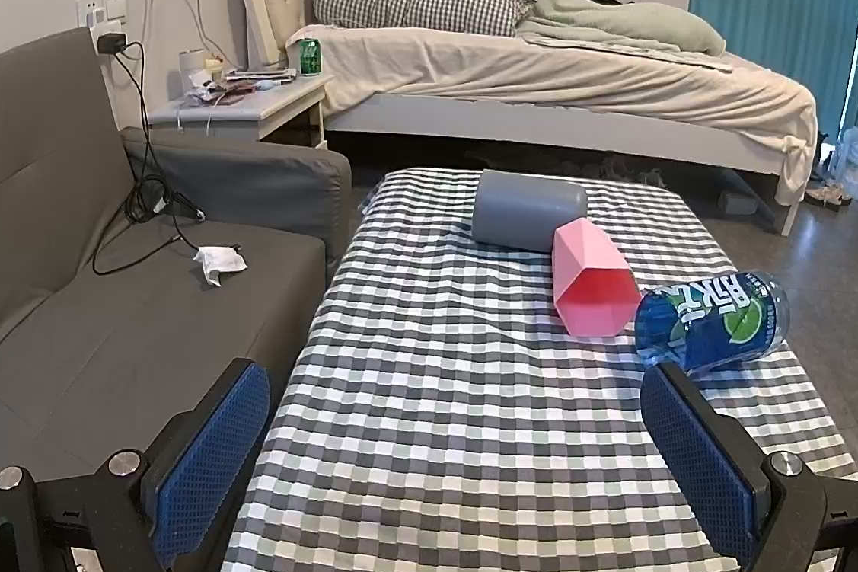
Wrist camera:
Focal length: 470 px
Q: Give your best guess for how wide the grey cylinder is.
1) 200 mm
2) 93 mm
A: 2)
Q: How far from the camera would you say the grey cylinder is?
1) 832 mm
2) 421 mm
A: 2)
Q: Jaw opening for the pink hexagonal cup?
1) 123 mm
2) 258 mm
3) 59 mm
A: 3)
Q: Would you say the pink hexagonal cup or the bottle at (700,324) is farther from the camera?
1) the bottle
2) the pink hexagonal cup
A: 2)
